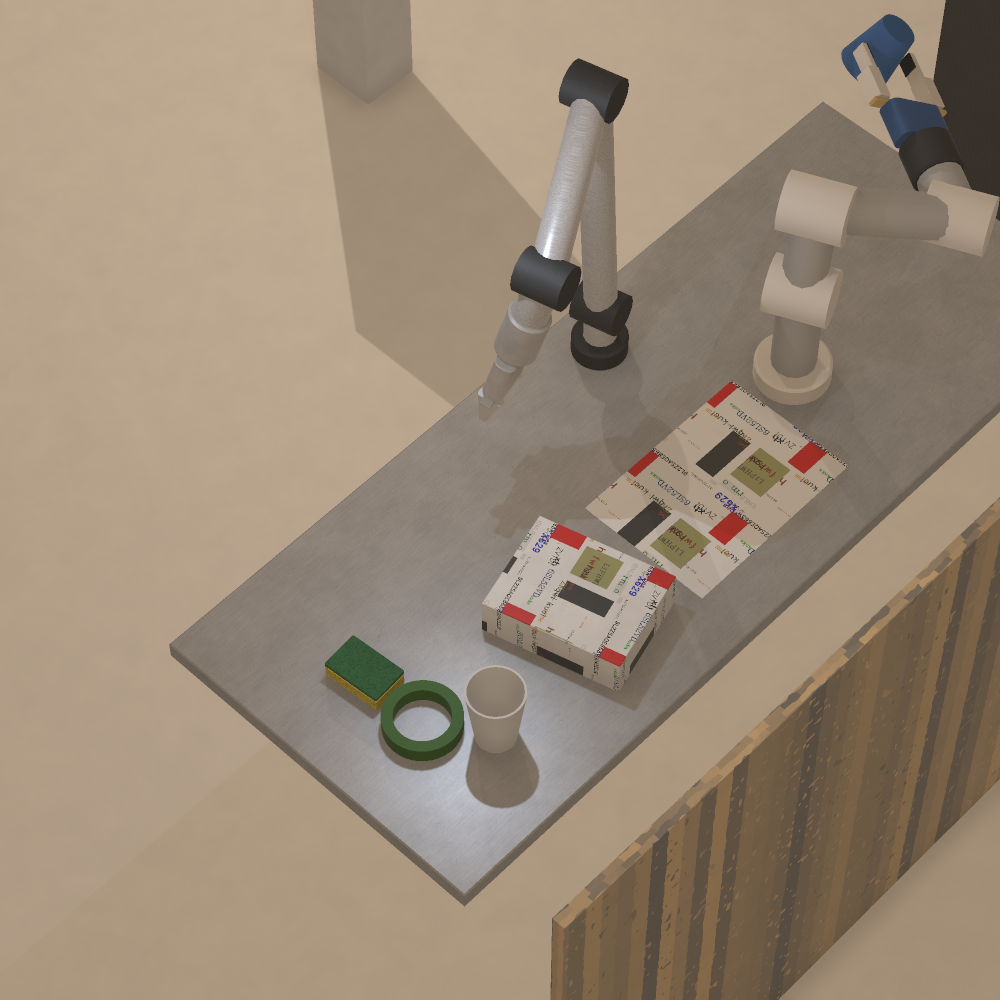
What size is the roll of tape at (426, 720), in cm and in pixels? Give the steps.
Physical size ~ 10.4 cm
Endpoints: (381, 720), (463, 720)
Size in pixels = 463 - 381 = 82 px
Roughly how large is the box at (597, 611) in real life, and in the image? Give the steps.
Physical size ~ 21.0 cm
Endpoints: (505, 569), (652, 636)
Size in pixels = sqrt((652 - 505)**2 + (636 - 569)**2) = 162 px
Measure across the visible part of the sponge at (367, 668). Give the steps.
Physical size ~ 6.2 cm
Endpoints: (351, 691), (378, 653)
Size in pixels = sqrt((378 - 351)**2 + (691 - 653)**2) = 47 px
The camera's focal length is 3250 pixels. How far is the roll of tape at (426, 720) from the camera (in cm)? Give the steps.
Depth = focal length * physical size / size in pixels = 3250 * 10.4 / 82 = 412.2 cm
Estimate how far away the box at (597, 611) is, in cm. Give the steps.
Depth = focal length * physical size / size in pixels = 3250 * 21.0 / 162 = 421.3 cm
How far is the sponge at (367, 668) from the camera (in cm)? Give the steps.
Depth = focal length * physical size / size in pixels = 3250 * 6.2 / 47 = 428.7 cm
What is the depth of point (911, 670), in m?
4.25
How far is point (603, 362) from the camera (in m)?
4.46
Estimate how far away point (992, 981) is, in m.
4.73
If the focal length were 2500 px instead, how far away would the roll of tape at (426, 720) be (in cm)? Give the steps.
Depth = focal length * physical size / size in pixels = 2500 * 10.4 / 82 = 317.1 cm
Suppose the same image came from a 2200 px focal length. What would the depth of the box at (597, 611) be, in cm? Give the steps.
Depth = focal length * physical size / size in pixels = 2200 * 21.0 / 162 = 285.2 cm
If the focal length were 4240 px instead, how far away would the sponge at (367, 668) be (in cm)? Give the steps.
Depth = focal length * physical size / size in pixels = 4240 * 6.2 / 47 = 559.3 cm
